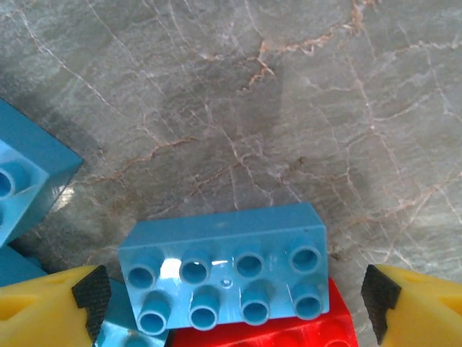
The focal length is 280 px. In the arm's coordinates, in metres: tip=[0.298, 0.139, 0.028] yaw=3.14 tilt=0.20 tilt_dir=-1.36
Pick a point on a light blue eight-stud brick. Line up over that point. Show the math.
Light blue eight-stud brick: pixel (228, 263)
Where the gripper would land: (235, 277)
Error right in the image ≈ -0.002 m
Error up in the image ≈ 0.009 m
Image right, in the arm's axes = (cos(yaw), sin(yaw)) = (cos(3.14), sin(3.14)) = (-1.000, 0.002)
Image up, in the arm's axes = (-sin(yaw), cos(yaw)) = (-0.002, -1.000)
Move = error right × image right + error up × image up = -0.002 × (-1.000, 0.002) + 0.009 × (-0.002, -1.000) = (0.002, -0.009) m
Target = tip + move = (0.298, 0.139) + (0.002, -0.009) = (0.300, 0.130) m
Distance to move = √(0.002² + (-0.009)²) = 0.009 m
Already lined up (within 0.02 m)? 0.009 < 0.02, so yes
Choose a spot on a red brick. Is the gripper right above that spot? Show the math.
Red brick: pixel (289, 336)
Where the gripper would land: (235, 277)
Error right in the image ≈ 0.018 m
Error up in the image ≈ -0.023 m
Image right, in the arm's axes = (cos(yaw), sin(yaw)) = (cos(3.14), sin(3.14)) = (-1.000, 0.002)
Image up, in the arm's axes = (-sin(yaw), cos(yaw)) = (-0.002, -1.000)
Move = error right × image right + error up × image up = 0.018 × (-1.000, 0.002) + (-0.023) × (-0.002, -1.000) = (-0.018, 0.023) m
Target = tip + move = (0.298, 0.139) + (-0.018, 0.023) = (0.280, 0.162) m
Distance to move = √((-0.018)² + 0.023²) = 0.029 m
Lined up (within 0.02 m)? 0.029 ≥ 0.02, so no
